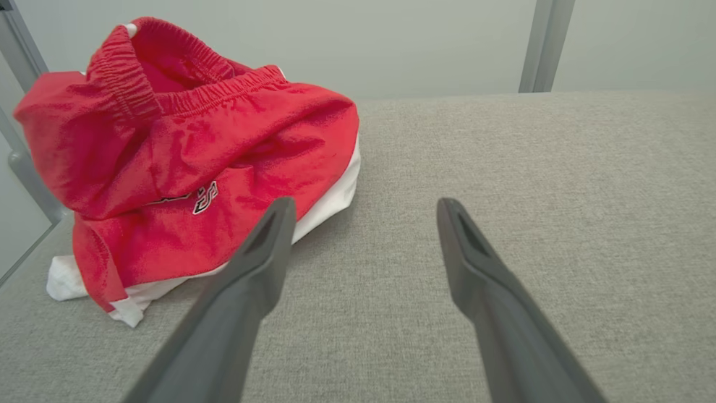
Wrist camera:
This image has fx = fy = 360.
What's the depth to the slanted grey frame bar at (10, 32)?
0.623 meters
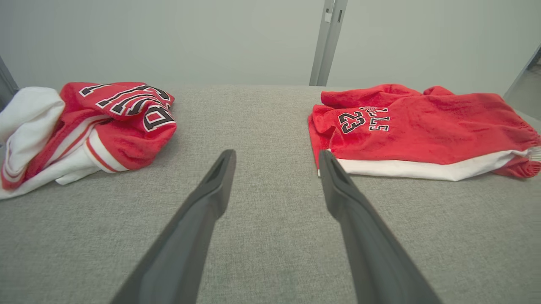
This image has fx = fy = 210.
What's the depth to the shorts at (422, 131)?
0.266 meters
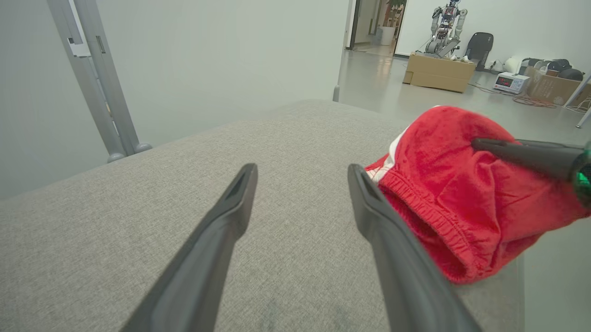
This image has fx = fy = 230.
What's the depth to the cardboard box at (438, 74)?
2.602 meters
